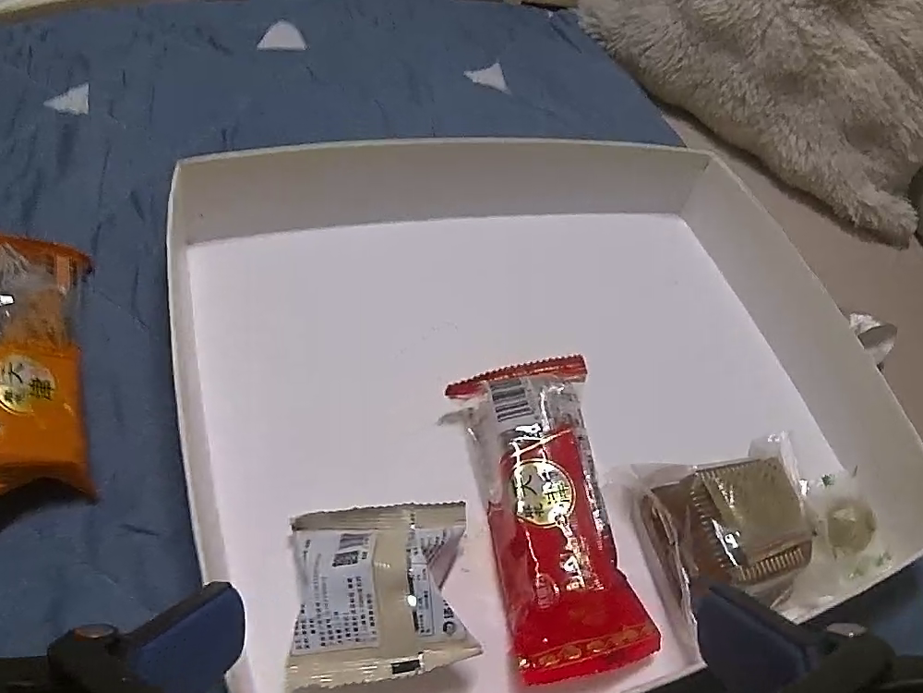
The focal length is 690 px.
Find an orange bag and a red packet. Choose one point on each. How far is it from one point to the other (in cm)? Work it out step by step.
Orange bag: pixel (29, 385), depth ≈ 22.9 cm
Red packet: pixel (577, 619), depth ≈ 23.6 cm
Difference in the image plane ≈ 22.7 cm
Depth difference = 23.6 − 22.9 = 0.7 cm
Total distance = √(difference in the image plane² + depth difference²) = √(22.7² + 0.7²) = 22.7 cm
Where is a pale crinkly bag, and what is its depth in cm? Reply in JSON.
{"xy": [377, 615], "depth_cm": 21.9}
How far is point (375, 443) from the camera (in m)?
0.285
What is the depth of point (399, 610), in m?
0.220
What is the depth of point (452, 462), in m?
0.288
